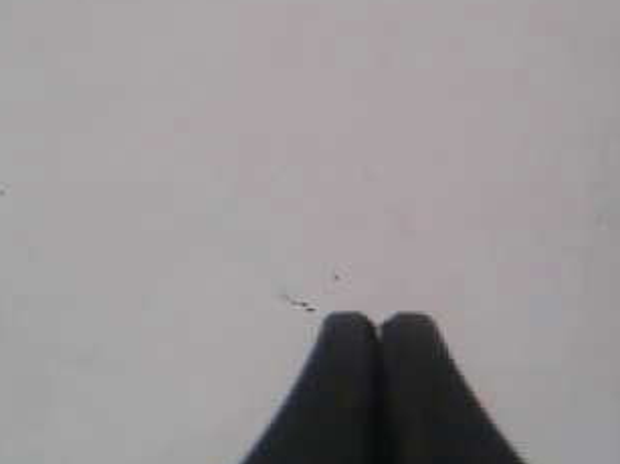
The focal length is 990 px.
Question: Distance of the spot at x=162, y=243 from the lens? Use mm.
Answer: About 370 mm

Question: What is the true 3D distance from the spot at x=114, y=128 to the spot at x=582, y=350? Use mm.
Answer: About 222 mm

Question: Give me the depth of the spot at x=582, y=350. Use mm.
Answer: About 306 mm

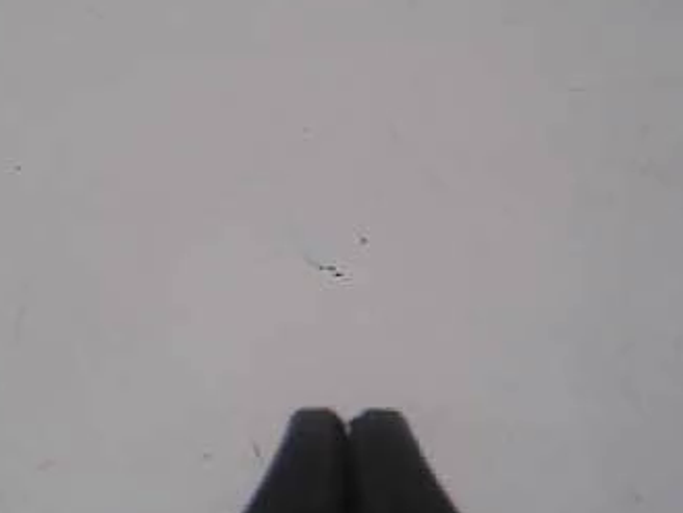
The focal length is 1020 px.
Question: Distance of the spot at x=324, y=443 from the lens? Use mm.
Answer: About 106 mm

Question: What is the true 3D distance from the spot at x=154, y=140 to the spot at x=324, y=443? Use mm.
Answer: About 301 mm

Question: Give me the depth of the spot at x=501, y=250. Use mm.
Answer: About 319 mm

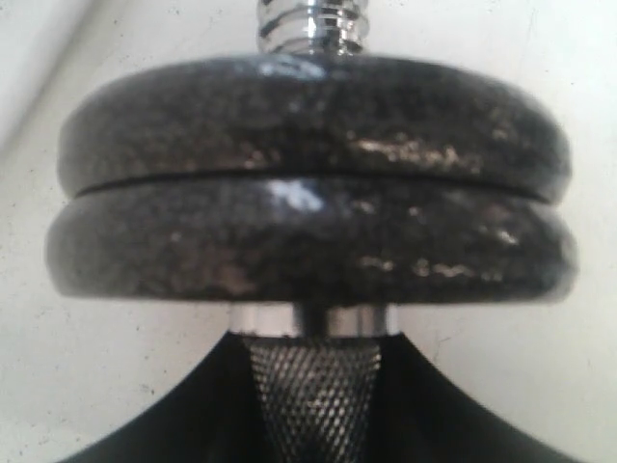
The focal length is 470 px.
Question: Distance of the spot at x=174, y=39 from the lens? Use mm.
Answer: About 147 mm

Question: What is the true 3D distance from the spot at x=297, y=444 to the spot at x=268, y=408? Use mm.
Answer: About 7 mm

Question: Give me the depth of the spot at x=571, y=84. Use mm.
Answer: About 177 mm

